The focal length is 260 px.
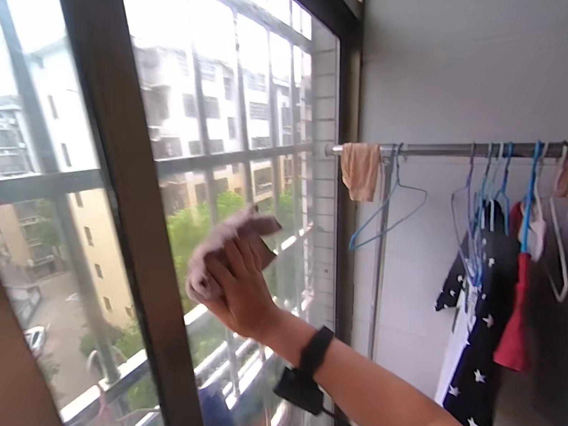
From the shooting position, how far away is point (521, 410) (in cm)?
58.1

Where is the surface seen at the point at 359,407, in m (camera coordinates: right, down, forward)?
(0.095, 0.245, 0.328)

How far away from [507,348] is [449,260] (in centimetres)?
42.2

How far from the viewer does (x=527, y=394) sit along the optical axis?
1.803ft

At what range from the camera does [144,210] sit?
0.788 ft

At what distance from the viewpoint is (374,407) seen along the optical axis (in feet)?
1.046

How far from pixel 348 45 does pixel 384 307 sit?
2.898ft

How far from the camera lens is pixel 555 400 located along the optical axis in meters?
0.471

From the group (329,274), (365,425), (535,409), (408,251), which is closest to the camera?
(365,425)

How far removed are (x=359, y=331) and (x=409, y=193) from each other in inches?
21.21

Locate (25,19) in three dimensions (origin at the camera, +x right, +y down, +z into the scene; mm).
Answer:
(-259, -194, 261)

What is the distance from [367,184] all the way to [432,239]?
1.031 feet

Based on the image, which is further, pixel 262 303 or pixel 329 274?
pixel 329 274

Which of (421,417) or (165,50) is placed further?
(165,50)

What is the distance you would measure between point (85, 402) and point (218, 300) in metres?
0.217

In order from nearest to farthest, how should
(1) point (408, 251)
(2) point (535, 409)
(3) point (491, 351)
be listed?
1. (3) point (491, 351)
2. (2) point (535, 409)
3. (1) point (408, 251)

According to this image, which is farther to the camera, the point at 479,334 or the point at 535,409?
the point at 535,409

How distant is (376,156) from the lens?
617mm

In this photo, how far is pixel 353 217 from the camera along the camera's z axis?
0.887 meters

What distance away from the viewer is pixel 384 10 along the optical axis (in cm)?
71.0

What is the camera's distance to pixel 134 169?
0.226m

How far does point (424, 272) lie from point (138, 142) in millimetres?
878

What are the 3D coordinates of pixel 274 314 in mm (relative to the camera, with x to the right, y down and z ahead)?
(-13, 149, 384)
